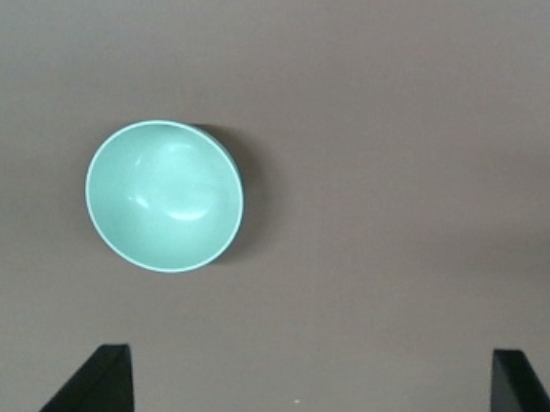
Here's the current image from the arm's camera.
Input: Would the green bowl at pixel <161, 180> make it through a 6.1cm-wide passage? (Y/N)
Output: N.
